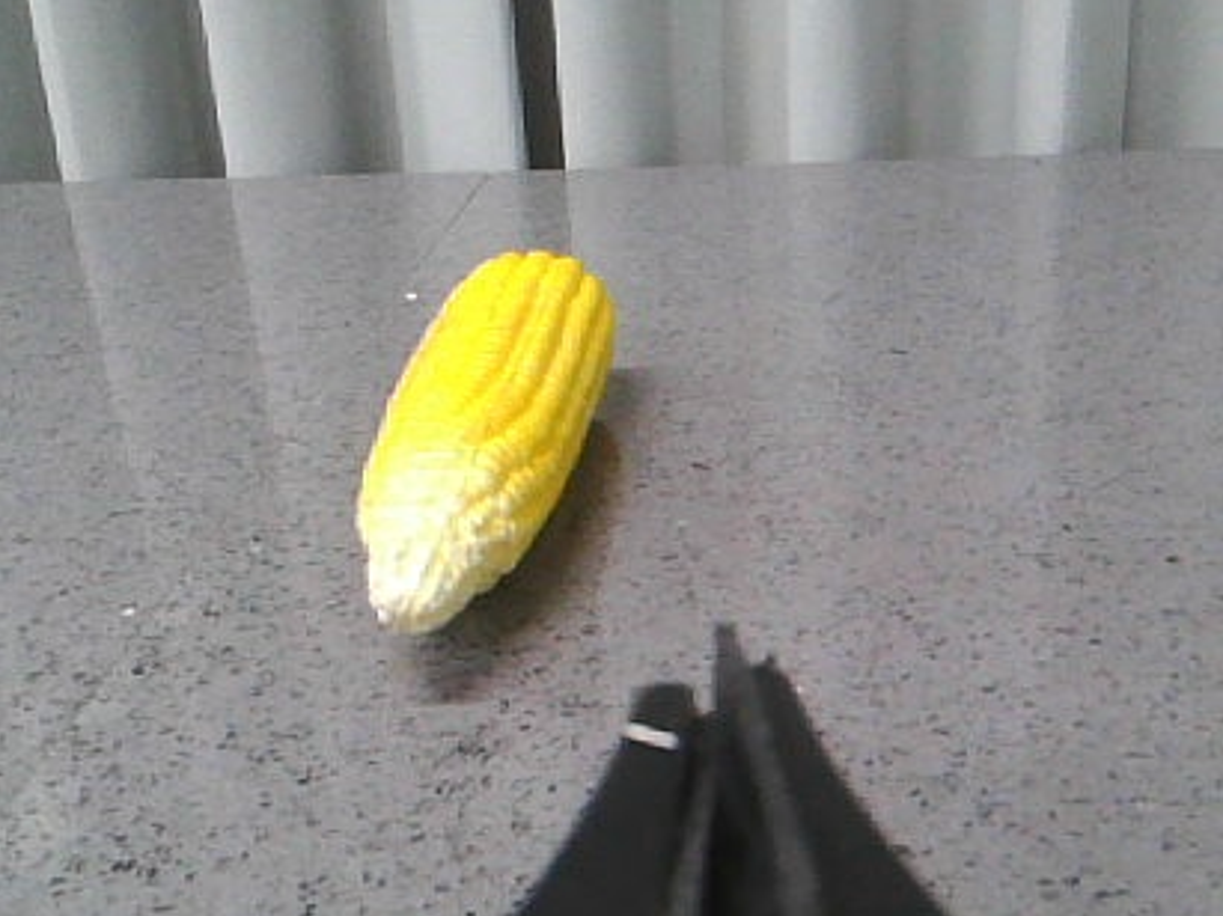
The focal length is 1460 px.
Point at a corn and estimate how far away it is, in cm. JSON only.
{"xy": [495, 400], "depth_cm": 34.1}
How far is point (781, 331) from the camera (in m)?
0.502
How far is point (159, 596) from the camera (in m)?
0.346
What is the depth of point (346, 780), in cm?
27.7
